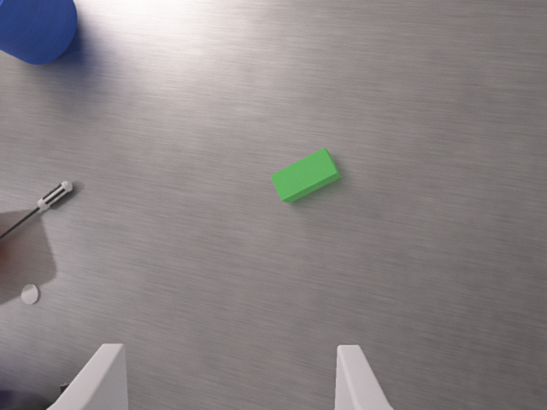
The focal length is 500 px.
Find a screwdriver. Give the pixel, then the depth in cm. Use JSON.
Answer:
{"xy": [45, 202], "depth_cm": 49.7}

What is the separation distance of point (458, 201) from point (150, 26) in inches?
13.25

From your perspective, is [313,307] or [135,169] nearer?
[313,307]

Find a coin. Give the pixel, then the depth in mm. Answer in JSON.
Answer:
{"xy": [30, 294], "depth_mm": 504}

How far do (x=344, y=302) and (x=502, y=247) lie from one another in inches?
5.22

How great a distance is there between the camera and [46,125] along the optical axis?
520 millimetres

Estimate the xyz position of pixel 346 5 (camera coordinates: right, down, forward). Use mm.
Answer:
(65, -177, 440)

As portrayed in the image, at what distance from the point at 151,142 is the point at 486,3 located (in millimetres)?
320

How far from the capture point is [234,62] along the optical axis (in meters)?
0.466

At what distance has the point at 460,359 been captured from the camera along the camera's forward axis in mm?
389

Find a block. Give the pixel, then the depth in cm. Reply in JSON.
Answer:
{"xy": [305, 176], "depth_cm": 41.1}

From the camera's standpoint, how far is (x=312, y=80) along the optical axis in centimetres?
44.3

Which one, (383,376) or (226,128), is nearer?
(383,376)

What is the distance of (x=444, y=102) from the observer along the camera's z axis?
410 mm

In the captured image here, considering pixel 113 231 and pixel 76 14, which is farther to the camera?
pixel 76 14

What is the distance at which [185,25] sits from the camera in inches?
19.05

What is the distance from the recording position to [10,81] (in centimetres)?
53.8

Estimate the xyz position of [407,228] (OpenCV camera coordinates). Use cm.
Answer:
(11.0, 1.9, 40.9)

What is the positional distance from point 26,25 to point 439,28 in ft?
1.233

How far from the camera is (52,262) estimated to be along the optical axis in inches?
19.79
